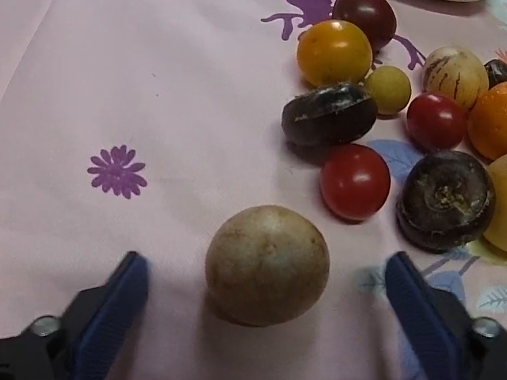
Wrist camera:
Measured across, the tan round fruit comes to 3.9 cm.
